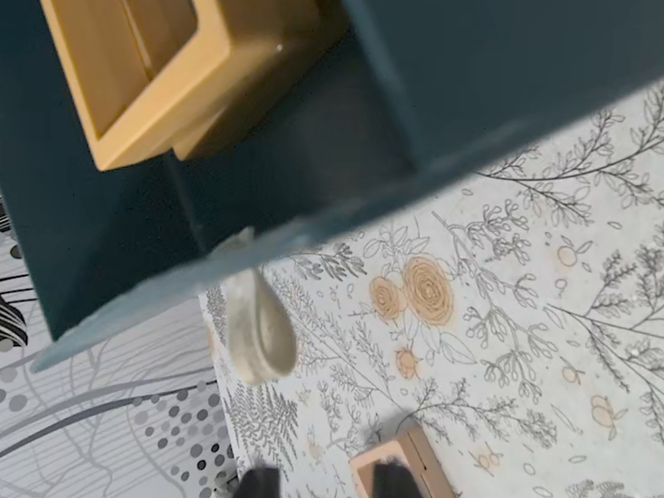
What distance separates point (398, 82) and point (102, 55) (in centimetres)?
12.9

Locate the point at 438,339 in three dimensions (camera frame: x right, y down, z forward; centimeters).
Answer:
(6.2, 4.7, 35.6)

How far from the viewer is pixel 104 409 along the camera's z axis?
26.28 inches

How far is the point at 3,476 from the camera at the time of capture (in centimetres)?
61.2

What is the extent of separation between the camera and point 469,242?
0.316 m

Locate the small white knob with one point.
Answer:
(261, 330)

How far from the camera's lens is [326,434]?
19.40 inches

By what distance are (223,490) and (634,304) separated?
0.598 m

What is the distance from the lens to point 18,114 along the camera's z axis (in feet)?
0.645

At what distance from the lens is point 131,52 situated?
16.4cm

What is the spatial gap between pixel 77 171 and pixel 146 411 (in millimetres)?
542

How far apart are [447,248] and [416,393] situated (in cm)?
10.1

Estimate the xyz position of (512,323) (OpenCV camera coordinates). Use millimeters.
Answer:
(91, 33, 308)

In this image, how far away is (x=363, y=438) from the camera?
1.478 feet

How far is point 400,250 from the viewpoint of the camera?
361mm

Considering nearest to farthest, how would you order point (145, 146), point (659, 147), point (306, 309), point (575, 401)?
point (145, 146) → point (659, 147) → point (575, 401) → point (306, 309)

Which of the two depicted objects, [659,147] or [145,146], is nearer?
[145,146]

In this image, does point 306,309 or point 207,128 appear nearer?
point 207,128
